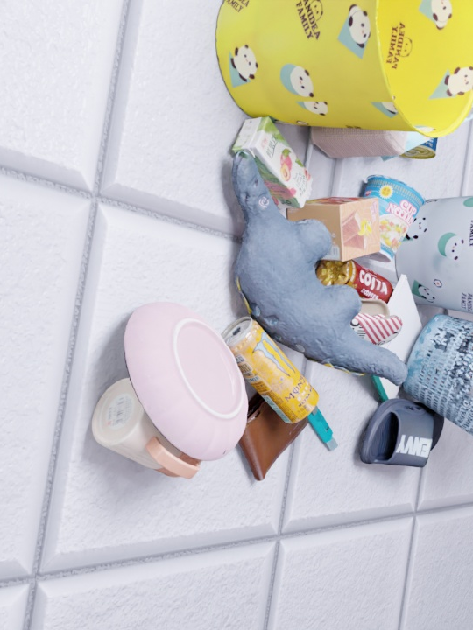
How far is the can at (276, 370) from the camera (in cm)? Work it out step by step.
Edges: (228, 325), (307, 417)
True size ≈ 15.4 cm
Apparent size = sqrt((307 - 228)^2 + (417 - 325)^2) = 121 px
Focal length ≈ 800 px
Depth = focal length * true size / apparent size = 800 * 15.4 / 121 = 101.8 cm
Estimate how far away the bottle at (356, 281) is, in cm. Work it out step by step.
Edges: (317, 266), (393, 292)
True size ≈ 12.1 cm
Apparent size = sqrt((393 - 317)^2 + (292 - 266)^2) = 80 px
Depth = focal length * true size / apparent size = 800 * 12.1 / 80 = 121.0 cm
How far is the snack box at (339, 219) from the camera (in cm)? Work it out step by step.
Edges: (286, 216), (379, 216)
True size ≈ 12.8 cm
Apparent size = 379 - 286 = 93 px
Depth = focal length * true size / apparent size = 800 * 12.8 / 93 = 110.1 cm
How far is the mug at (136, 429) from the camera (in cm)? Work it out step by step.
Edges: (109, 386), (188, 478)
True size ≈ 13.2 cm
Apparent size = sqrt((188 - 109)^2 + (478 - 386)^2) = 121 px
Depth = focal length * true size / apparent size = 800 * 13.2 / 121 = 87.3 cm
